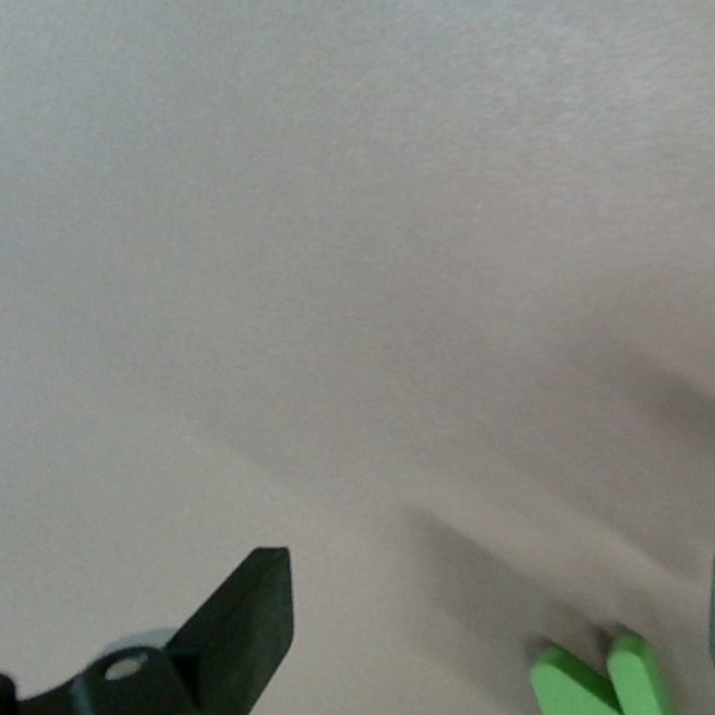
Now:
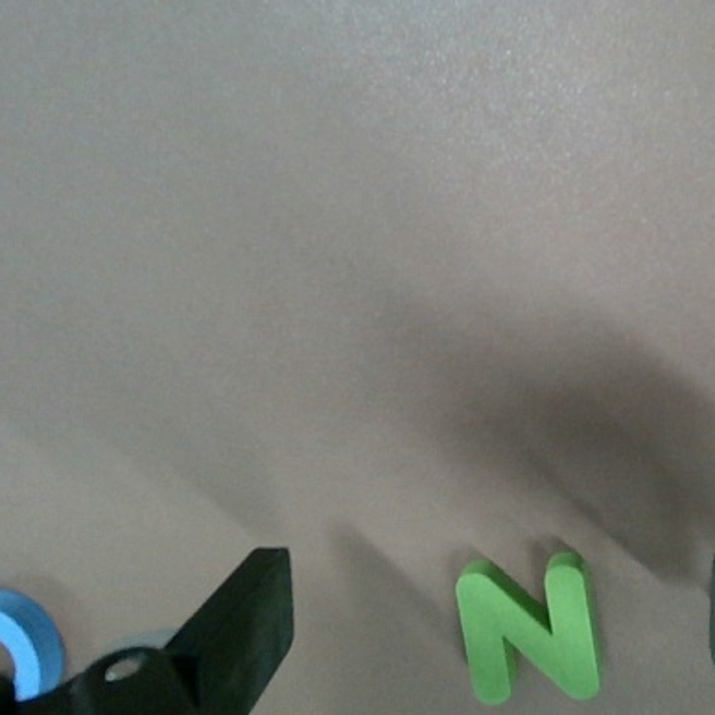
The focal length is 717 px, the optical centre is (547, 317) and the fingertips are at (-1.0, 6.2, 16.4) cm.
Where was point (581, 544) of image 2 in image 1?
[642, 626]
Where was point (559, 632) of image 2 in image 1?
[630, 714]
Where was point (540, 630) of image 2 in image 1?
[613, 713]
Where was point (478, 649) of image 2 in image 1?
out of view
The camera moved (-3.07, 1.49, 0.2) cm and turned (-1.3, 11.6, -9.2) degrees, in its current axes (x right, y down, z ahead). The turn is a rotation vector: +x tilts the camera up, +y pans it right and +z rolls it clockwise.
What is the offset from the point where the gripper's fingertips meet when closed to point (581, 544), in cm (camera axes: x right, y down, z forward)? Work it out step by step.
In image 1: (642, 626)
Lens distortion: small
Corrected for the turn = (642, 626) rotated by (1.3, -11.6, 9.2) degrees = (448, 607)
Disparity in x = 448 − 581 = -133 px
Pixels from centre = 448 − 547 = -99 px
Depth = (focal length × move right − pixels from centre × move ahead) ÷ disparity = (717 × (-3.07) − (-99) × 0.2) ÷ (-133) = (-2201.19 − (-19.8)) ÷ (-133) = -2181.39 ÷ (-133) = 16.4 cm
Right of the camera = (x − centre x) × depth ÷ focal length = (581 − 547) × 16.4 ÷ 717 = 0.8 cm
Down from the camera = (y − centre y) × depth ÷ focal length = (544 − 317) × 16.4 ÷ 717 = 5.2 cm
From the fingertips = (right, down, depth) − fingertips = (0.8, 5.2, 16.4) − (-1.0, 6.2, 16.4) = (1.8, -1.0, 0.0) cm
Between the fingers? yes
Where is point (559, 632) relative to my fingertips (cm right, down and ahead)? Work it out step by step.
In image 1: (630, 714)
Lens distortion: small
Corrected for the turn = (630, 714) rotated by (1.3, -11.6, 9.2) degrees = (422, 692)
Disparity in x = 422 − 559 = -137 px
Pixels from centre = 422 − 547 = -125 px
Depth = (focal length × move right − pixels from centre × move ahead) ÷ disparity = (717 × (-3.07) − (-125) × 0.2) ÷ (-137) = (-2201.19 − (-25)) ÷ (-137) = -2176.19 ÷ (-137) = 15.9 cm
Right of the camera = (x − centre x) × depth ÷ focal length = (559 − 547) × 15.9 ÷ 717 = 0.3 cm
Down from the camera = (y − centre y) × depth ÷ focal length = (632 − 317) × 15.9 ÷ 717 = 7.0 cm
From the fingertips = (right, down, depth) − fingertips = (0.3, 7.0, 15.9) − (-1.0, 6.2, 16.4) = (1.3, 0.8, -0.5) cm
Between the fingers? yes
